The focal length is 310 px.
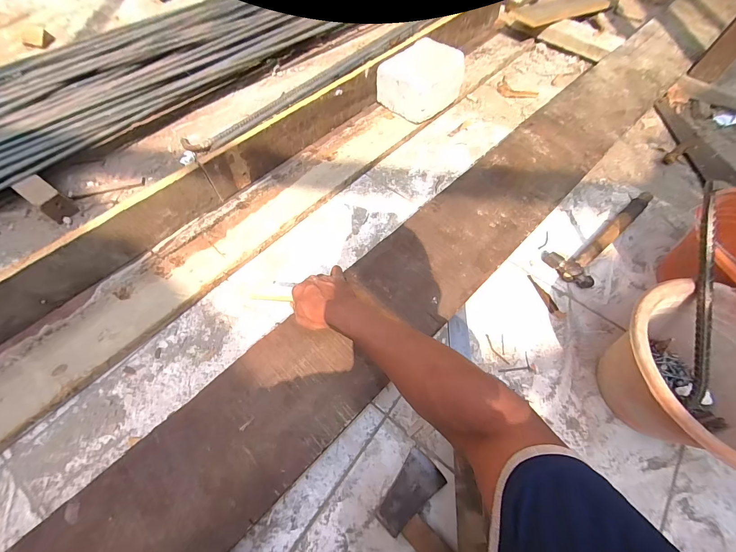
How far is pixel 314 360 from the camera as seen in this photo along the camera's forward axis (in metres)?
0.495

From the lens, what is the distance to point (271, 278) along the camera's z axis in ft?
2.034

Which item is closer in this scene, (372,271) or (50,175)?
(372,271)

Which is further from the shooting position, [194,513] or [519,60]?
[519,60]

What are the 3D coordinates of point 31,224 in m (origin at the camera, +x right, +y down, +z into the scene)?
(-0.692, -0.105, 0.646)

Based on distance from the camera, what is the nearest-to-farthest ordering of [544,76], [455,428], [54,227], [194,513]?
[455,428]
[194,513]
[54,227]
[544,76]

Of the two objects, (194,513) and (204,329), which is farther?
(204,329)

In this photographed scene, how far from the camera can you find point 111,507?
0.403m

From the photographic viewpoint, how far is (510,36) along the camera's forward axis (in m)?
1.072

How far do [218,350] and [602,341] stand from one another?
0.699 metres

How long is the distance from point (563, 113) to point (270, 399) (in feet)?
3.028

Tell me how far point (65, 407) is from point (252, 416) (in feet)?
1.037

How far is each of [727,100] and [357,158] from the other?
109.0 cm

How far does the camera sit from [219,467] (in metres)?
0.420

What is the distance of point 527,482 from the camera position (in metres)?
0.211

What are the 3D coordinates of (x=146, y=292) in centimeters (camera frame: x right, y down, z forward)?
(-40.0, 3.0, 56.8)

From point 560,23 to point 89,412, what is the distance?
62.14 inches

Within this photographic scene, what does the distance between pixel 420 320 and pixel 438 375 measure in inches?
8.27

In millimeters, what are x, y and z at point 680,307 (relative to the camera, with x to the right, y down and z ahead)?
(486, 49, 488)

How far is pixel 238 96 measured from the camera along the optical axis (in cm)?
88.1

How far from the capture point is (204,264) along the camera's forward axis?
59.8 cm

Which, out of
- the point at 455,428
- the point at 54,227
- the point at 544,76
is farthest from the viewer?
the point at 544,76

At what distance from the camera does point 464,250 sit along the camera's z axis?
0.594m
